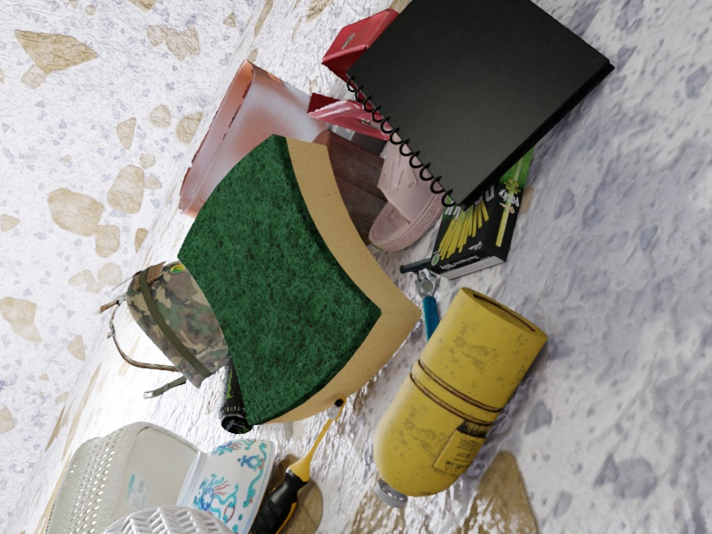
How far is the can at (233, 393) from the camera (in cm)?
106.6
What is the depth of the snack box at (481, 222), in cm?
71.5
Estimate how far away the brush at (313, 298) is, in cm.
82.7
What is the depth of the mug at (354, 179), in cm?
94.7
